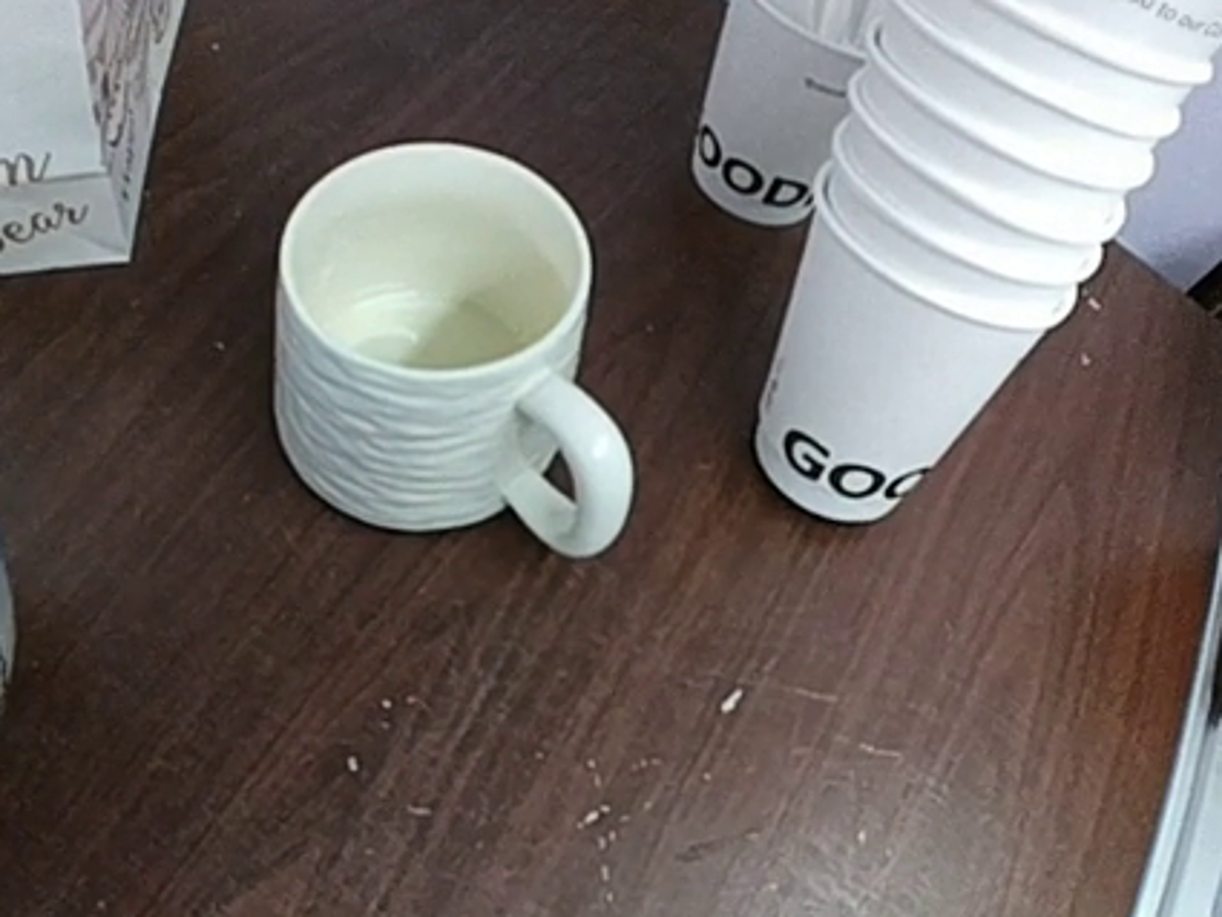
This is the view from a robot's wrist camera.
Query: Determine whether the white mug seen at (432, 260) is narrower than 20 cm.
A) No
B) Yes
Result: B
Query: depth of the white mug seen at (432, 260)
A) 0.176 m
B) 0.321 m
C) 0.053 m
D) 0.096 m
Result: B
